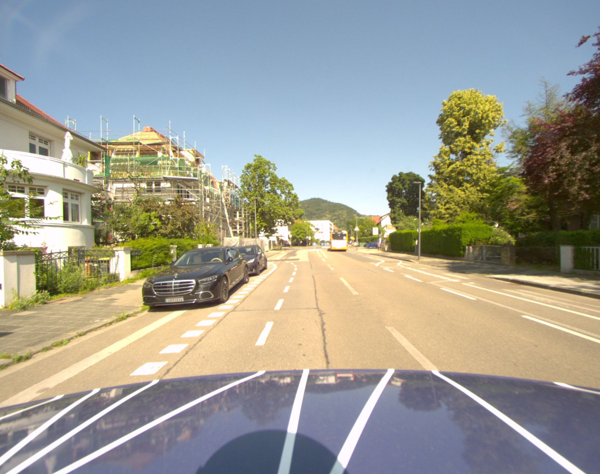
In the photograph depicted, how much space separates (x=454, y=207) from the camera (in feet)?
87.5

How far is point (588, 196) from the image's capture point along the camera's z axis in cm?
797

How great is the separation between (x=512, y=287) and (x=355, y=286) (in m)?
5.85

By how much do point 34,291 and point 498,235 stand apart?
23.3 meters

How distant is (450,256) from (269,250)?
2839 centimetres

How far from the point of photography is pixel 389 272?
42.7 ft

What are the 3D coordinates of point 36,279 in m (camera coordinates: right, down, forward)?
(-7.03, 1.14, 6.89)

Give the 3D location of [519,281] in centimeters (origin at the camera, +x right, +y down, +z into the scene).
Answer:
(865, 175, 957)

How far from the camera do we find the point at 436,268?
48.8 feet

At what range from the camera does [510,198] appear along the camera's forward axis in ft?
62.2

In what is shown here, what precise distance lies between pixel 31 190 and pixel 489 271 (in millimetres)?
23185

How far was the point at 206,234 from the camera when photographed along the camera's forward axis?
2022 centimetres

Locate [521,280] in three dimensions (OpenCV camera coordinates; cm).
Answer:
(892, 175, 977)

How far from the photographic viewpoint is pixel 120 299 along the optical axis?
309 inches

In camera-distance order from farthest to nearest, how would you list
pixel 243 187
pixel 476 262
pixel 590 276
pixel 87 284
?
pixel 243 187 → pixel 476 262 → pixel 590 276 → pixel 87 284

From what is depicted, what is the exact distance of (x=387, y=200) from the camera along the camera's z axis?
42824mm

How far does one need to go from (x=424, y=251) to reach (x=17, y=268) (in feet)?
79.5

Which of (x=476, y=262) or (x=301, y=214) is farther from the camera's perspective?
(x=301, y=214)

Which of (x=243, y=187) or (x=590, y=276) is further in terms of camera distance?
(x=243, y=187)

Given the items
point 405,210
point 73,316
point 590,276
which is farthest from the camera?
point 405,210

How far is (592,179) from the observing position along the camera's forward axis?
26.0 feet

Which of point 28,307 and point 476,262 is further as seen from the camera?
point 476,262

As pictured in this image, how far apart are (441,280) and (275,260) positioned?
14.9 m
